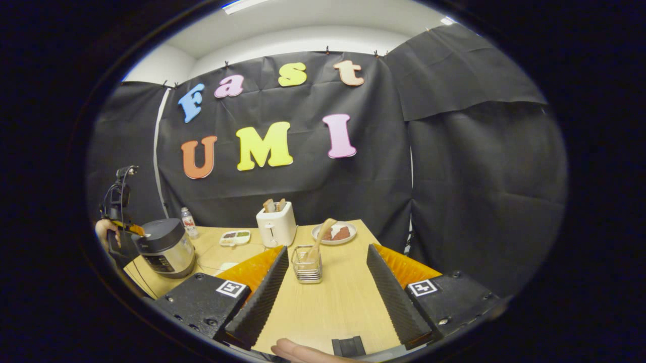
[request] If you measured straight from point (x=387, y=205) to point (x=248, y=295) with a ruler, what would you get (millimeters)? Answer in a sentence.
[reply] distance from point (x=387, y=205) to point (x=248, y=295) is roughly 1054 mm
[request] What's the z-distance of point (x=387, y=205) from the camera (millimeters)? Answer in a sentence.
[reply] From the viewpoint of this photo, point (x=387, y=205) is 1009 mm away.
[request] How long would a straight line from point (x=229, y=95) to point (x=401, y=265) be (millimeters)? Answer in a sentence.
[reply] Point (x=229, y=95) and point (x=401, y=265) sit about 1289 mm from each other.
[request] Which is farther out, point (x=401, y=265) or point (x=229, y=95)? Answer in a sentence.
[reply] Of point (x=401, y=265) and point (x=229, y=95), the one sitting further away is point (x=229, y=95).
